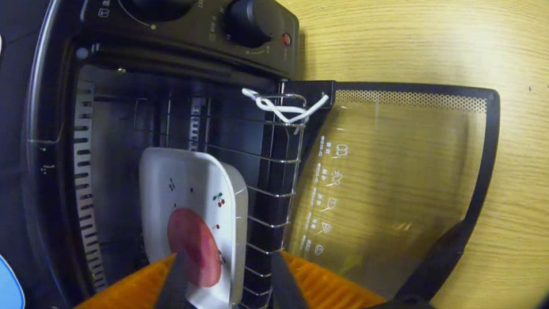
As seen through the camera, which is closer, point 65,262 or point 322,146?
point 65,262

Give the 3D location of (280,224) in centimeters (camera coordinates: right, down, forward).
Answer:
(0.6, 6.1, 19.2)

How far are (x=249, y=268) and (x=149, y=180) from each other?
13.7 centimetres

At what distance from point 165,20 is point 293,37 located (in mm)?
113

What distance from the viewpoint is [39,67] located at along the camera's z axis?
0.211 ft

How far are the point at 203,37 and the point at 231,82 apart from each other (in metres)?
0.041

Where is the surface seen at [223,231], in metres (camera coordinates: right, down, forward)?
(-0.035, 0.063, 0.173)

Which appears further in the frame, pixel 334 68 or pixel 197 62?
pixel 334 68

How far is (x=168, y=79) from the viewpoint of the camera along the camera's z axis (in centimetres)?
13.6

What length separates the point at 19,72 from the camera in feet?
1.014

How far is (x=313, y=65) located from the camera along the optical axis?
0.716ft

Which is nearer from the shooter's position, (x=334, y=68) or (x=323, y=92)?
(x=323, y=92)

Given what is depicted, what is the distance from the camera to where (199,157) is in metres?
0.178

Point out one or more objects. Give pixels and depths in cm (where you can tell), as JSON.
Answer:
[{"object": "wire rack", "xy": [280, 173]}, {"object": "white tie", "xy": [282, 112]}, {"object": "black toaster oven", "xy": [55, 94], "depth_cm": 7.3}, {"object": "white square plate", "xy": [190, 181], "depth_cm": 19.4}]

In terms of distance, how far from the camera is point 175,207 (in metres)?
0.214

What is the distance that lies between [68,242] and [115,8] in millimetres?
126

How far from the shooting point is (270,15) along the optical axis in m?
0.145

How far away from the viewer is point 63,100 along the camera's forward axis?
77mm
